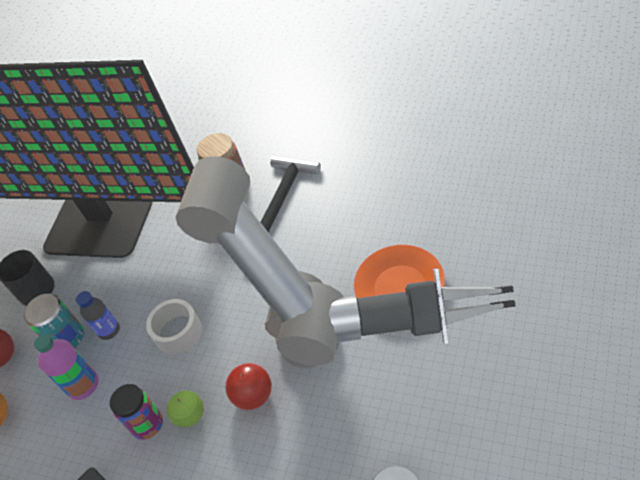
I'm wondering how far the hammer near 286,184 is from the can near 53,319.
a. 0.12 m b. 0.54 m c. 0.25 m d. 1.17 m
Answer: b. 0.54 m
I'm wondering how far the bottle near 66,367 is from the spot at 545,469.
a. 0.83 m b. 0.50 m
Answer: a. 0.83 m
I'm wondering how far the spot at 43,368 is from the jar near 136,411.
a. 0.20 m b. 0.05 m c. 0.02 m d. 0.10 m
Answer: a. 0.20 m
